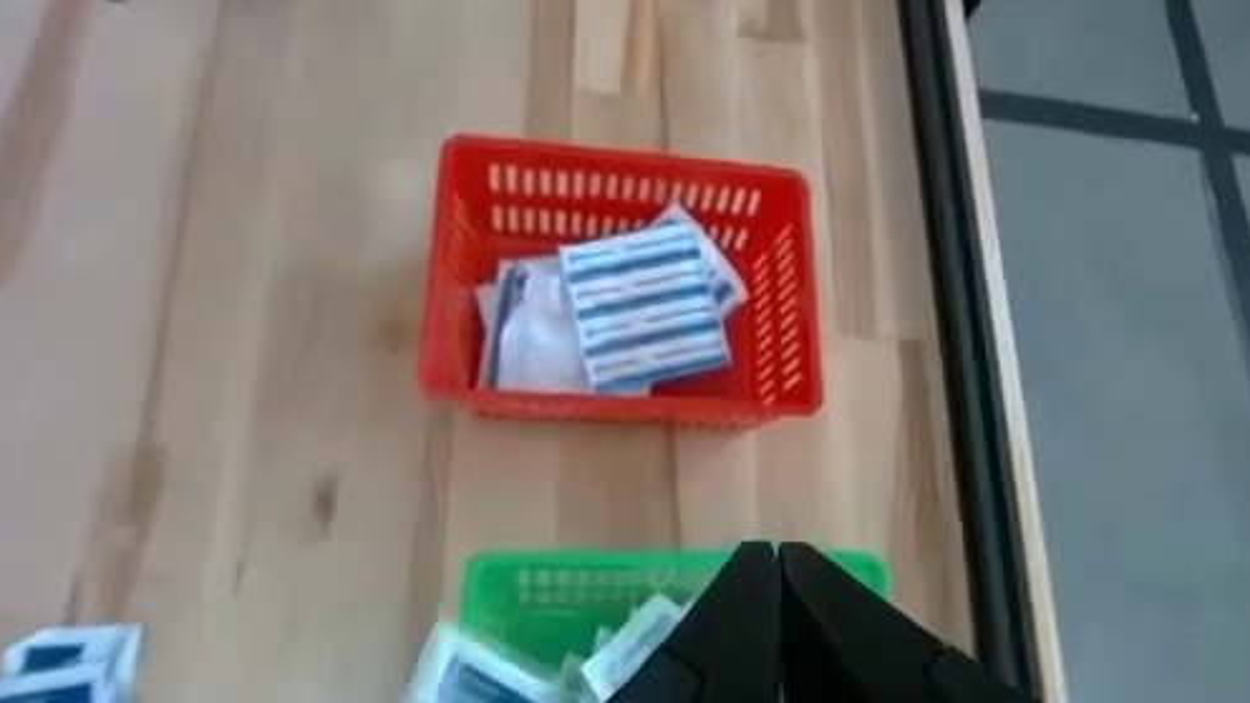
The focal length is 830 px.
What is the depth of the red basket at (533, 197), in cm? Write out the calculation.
Actual size: about 15.1 cm
Edges: (429, 271), (814, 302)
Apparent size = sqrt((814 - 429)^2 + (302 - 271)^2) = 386 px
Distance from the camera = focal length * actual size / apparent size = 830 * 15.1 / 386 = 32.5 cm
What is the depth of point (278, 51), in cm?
38.7
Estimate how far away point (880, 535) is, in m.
0.371
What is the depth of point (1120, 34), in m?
1.706
